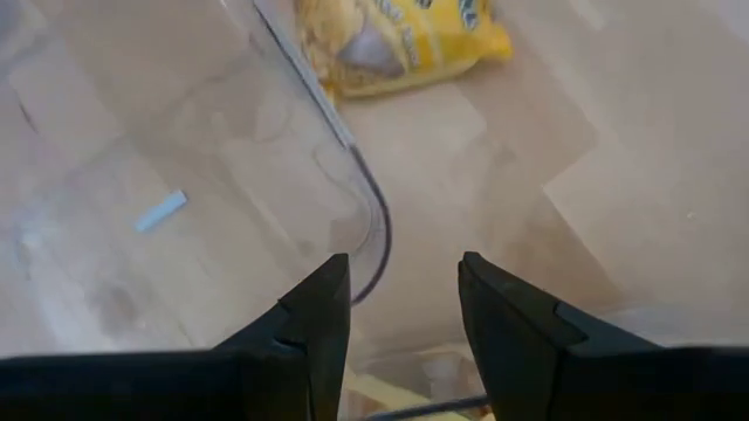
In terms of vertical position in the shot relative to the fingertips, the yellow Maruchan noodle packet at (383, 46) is further up.
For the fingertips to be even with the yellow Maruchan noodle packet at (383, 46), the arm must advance 0.126 metres.
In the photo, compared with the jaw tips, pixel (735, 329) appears lower.
